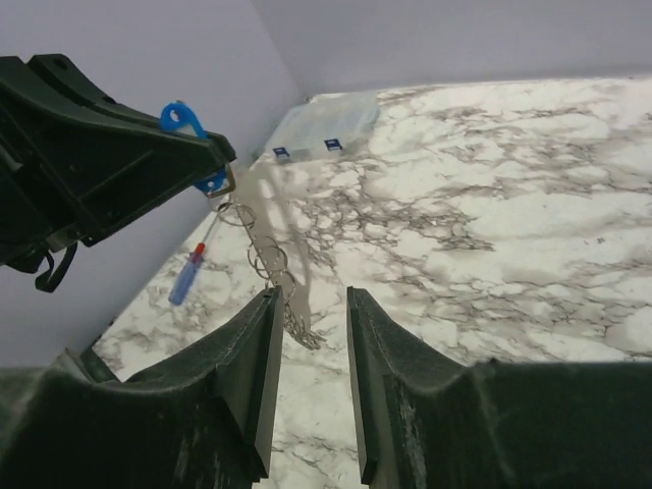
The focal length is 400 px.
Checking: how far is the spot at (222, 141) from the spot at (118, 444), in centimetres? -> 18.4 centimetres
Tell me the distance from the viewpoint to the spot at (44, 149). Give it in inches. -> 8.0 inches
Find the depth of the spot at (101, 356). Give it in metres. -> 0.660 metres
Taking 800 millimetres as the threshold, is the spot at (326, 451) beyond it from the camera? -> no
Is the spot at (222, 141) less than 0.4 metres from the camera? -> yes
